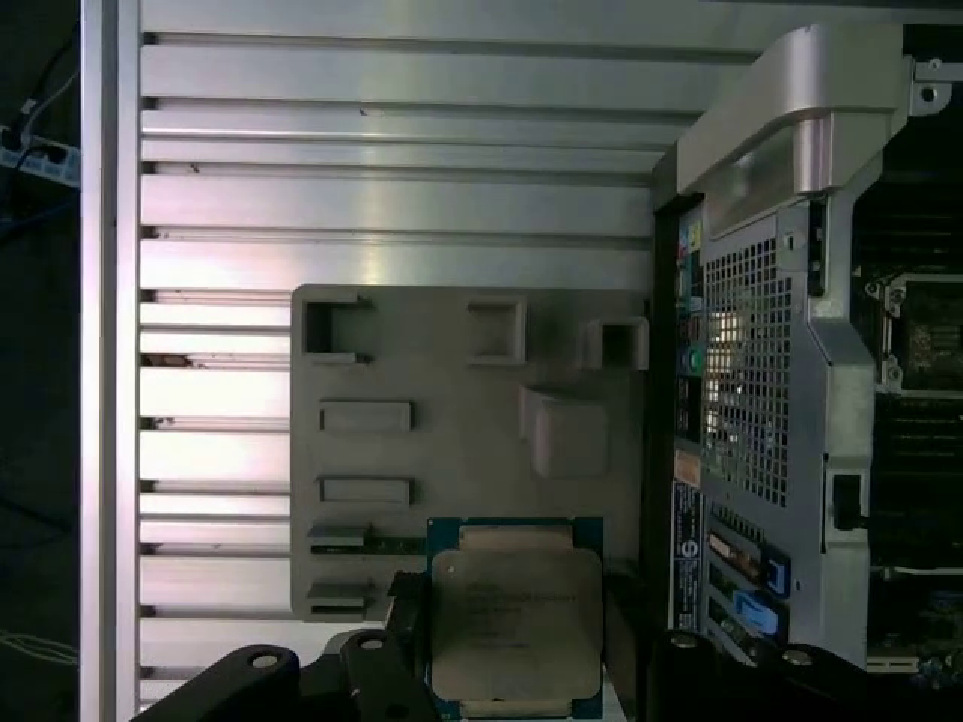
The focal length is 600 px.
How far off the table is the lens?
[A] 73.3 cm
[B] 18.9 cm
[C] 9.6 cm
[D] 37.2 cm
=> [D]
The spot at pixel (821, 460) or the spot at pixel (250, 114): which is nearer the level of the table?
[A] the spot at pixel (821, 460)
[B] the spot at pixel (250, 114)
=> [B]
